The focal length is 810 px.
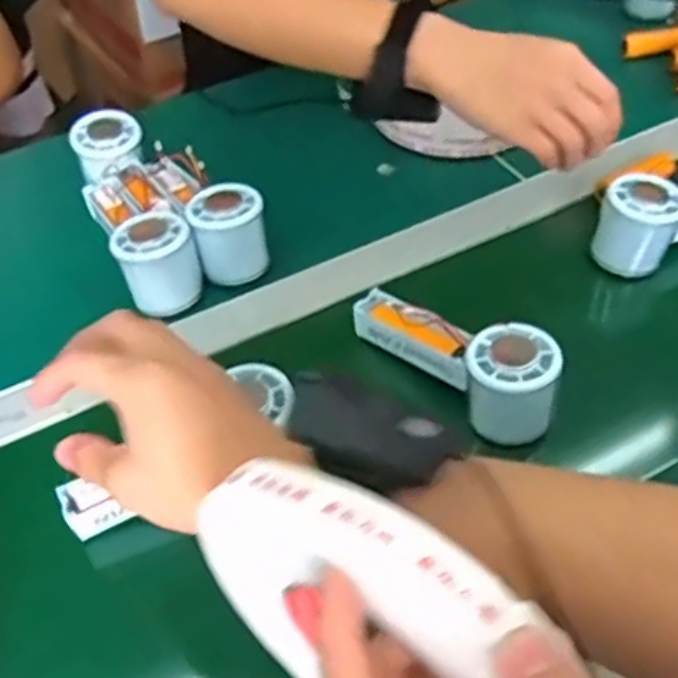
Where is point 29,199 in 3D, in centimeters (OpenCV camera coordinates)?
(-31.6, -14.2, 83.5)

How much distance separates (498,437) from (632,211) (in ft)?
0.666

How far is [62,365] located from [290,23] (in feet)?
1.176

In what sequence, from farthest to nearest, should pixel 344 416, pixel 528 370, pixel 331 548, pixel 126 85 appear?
1. pixel 126 85
2. pixel 528 370
3. pixel 344 416
4. pixel 331 548

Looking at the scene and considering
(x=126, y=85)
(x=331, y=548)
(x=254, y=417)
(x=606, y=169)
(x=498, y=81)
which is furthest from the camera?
(x=126, y=85)

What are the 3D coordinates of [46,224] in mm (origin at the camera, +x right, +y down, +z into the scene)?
(-301, -118, 840)

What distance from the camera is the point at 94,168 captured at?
0.670 metres

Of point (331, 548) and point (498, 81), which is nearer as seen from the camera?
point (331, 548)

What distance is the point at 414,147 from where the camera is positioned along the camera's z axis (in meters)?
0.731

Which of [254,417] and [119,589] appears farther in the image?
[119,589]

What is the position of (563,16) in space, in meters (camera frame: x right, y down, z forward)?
(0.250, -0.359, 0.927)

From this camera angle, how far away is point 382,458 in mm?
323

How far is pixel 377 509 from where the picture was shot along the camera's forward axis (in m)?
0.236

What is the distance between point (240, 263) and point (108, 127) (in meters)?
0.190

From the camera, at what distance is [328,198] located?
2.378 ft

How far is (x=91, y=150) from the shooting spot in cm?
67.0

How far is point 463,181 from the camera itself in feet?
2.395

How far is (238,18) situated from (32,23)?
1120 millimetres

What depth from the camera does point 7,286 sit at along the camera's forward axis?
31.13 inches

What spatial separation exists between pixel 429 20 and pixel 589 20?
40.4 centimetres

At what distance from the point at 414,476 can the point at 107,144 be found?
1.546 ft

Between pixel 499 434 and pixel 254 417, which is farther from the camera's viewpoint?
pixel 499 434

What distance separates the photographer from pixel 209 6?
64.0 centimetres
